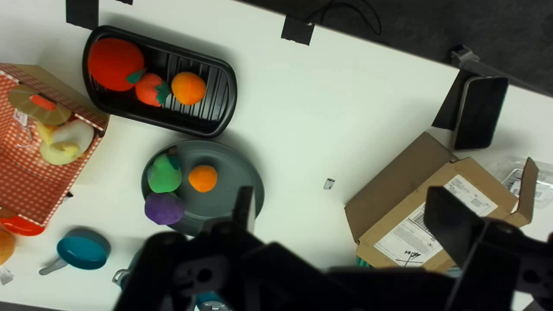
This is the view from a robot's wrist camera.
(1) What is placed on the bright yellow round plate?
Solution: The round plate is dark grey, not yellow; it holds green, orange and purple toy-like items.
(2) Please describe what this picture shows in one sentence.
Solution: The picture shows a white table viewed from above, holding toy-like fruits and vegetables in a black tray, on a dark round plate and in a checkered-lined container, along with a small teal pan, a cardboard box and a phone-like device, with dark gripper parts in the foreground.
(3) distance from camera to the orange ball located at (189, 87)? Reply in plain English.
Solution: Estimated at 543 mm.
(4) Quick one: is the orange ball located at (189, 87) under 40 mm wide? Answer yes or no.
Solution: No
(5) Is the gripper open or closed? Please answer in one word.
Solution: Open
